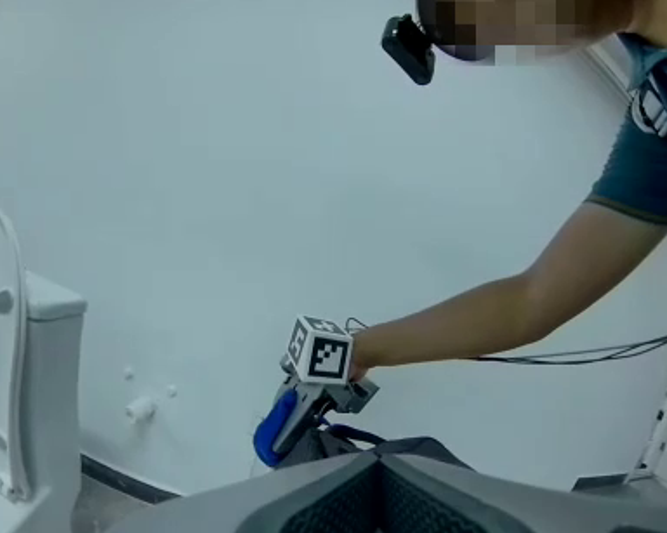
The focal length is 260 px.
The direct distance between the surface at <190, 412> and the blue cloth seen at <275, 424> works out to 52.7 cm.
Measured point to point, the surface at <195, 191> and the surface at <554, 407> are 157.8 cm apart.
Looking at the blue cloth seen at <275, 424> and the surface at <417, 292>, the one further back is the surface at <417, 292>.
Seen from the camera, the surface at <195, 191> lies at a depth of 74.5 cm.
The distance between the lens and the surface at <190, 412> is 67.3 cm.
